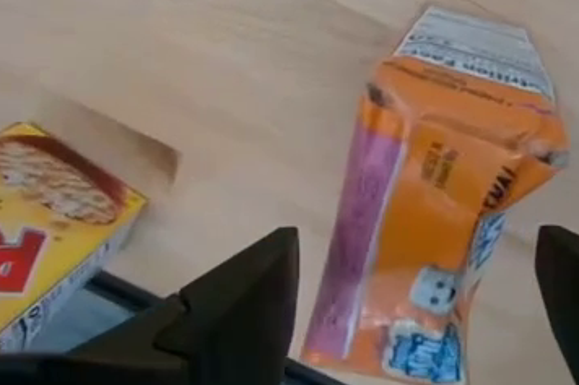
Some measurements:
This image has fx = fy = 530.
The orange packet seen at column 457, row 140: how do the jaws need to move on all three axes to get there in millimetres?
Right by 5 millimeters; up by 27 millimeters; back by 9 millimeters
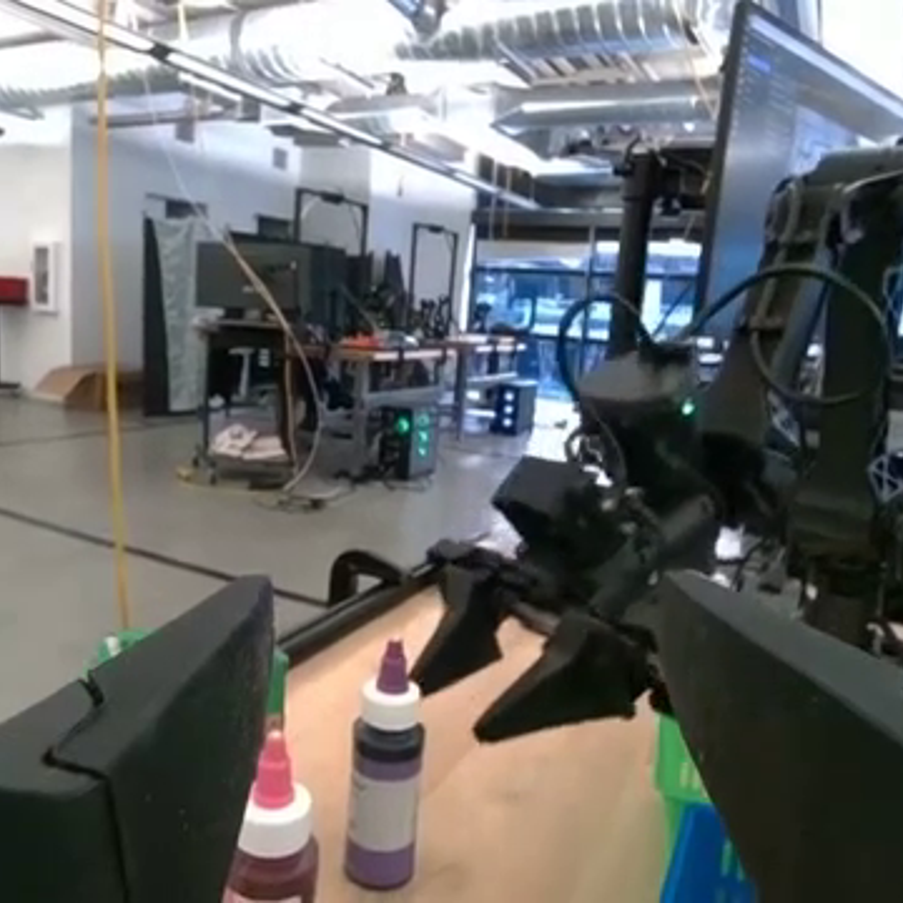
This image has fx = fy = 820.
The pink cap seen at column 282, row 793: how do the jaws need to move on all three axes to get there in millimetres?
Left by 47 millimeters; down by 155 millimeters; forward by 134 millimeters
